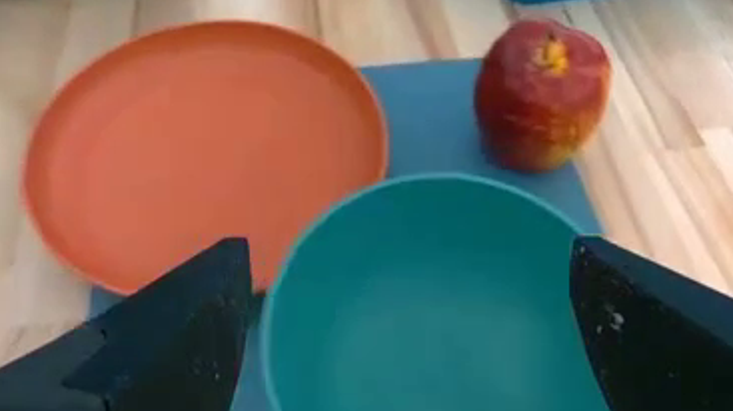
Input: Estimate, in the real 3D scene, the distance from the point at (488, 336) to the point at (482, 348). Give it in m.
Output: roughly 0.006 metres
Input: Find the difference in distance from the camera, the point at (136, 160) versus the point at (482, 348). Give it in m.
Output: roughly 0.059 metres
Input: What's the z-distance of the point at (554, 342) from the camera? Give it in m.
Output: roughly 0.298 metres
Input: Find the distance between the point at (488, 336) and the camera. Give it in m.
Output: roughly 0.315 metres
